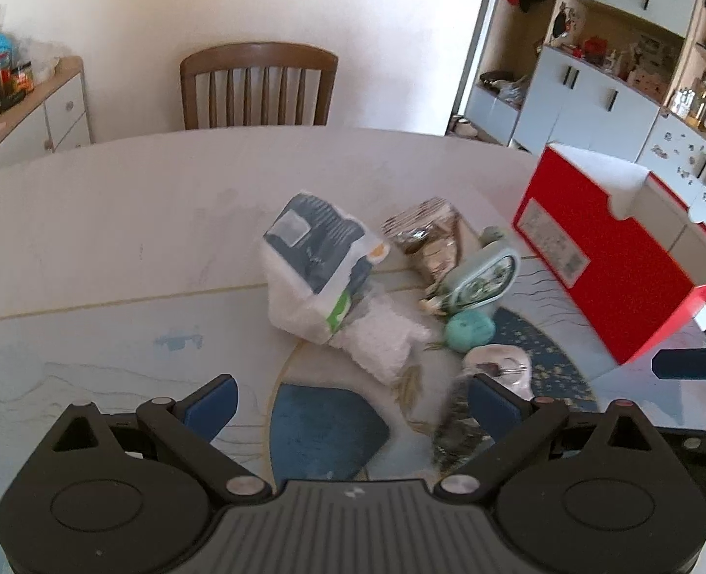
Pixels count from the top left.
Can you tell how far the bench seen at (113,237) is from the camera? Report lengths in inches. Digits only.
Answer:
11.0
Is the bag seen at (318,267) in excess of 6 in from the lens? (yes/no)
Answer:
Yes
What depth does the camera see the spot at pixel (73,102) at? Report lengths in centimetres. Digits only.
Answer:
68.4
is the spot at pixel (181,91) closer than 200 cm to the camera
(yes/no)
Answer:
Yes
